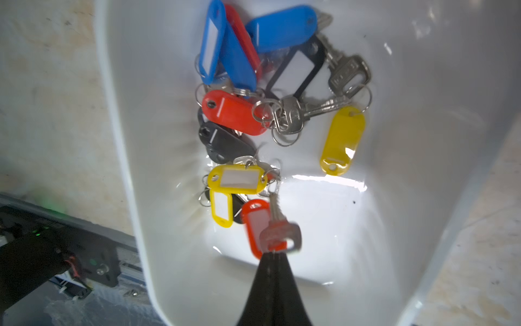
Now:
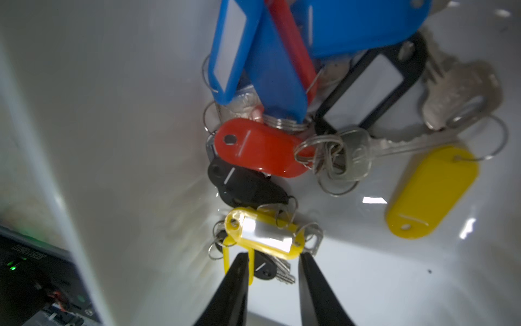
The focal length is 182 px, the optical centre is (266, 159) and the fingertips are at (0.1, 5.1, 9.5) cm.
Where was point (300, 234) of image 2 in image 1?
[265, 178]
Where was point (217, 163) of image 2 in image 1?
[205, 126]
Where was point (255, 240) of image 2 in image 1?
[231, 184]
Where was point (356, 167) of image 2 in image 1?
[294, 123]
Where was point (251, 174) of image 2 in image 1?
[228, 134]
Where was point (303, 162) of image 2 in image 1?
[260, 121]
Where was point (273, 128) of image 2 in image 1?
[238, 96]
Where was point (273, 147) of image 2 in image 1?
[239, 111]
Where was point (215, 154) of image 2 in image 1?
[203, 119]
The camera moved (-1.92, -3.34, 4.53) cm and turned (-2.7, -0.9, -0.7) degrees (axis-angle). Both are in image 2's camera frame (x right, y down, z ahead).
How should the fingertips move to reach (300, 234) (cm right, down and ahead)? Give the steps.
Same point in image 1: (265, 178)
Lens distortion: small
Without the rotation = (265, 178) rotated by (2.7, 0.9, 0.7) degrees = (268, 169)
Disparity in y = 169 - 234 = -65 px
Pixels from centre = 169 - 159 = 10 px
Depth = (focal length * move down - pixels from centre * move ahead) / disparity = (182 * (-3.34) - 10 * 4.53) / (-65) = (-607.88 - 45.3) / (-65) = -653.18 / (-65) = 10.0 cm
Right of the camera ≈ 1.9 cm
Down from the camera ≈ 3.8 cm
From the fingertips = (right, down, depth) - fingertips = (1.9, 3.8, 10.0) - (0.1, 5.1, 9.5) = (1.8, -1.3, 0.5) cm
Would the fingertips close on that exact spot? maybe
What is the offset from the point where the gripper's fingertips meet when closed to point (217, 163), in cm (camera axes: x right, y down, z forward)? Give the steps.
Same point in image 1: (205, 126)
Lens distortion: small
Without the rotation = (205, 126) rotated by (2.7, 0.9, 0.7) degrees = (208, 117)
Disparity in y = 117 - 163 = -46 px
Pixels from centre = 117 - 159 = -42 px
Depth = (focal length * move down - pixels from centre * move ahead) / disparity = (182 * (-3.34) - (-42) * 4.53) / (-46) = (-607.88 - (-190.26)) / (-46) = -417.62 / (-46) = 9.1 cm
Right of the camera = (x - centre x) * depth / focal length = (217 - 266) * 9.1 / 182 = -2.4 cm
Down from the camera = (y - centre y) * depth / focal length = (163 - 159) * 9.1 / 182 = 0.2 cm
From the fingertips = (right, down, depth) - fingertips = (-2.4, 0.2, 9.1) - (0.1, 5.1, 9.5) = (-2.5, -4.9, -0.4) cm
Would the fingertips close on that exact spot? no
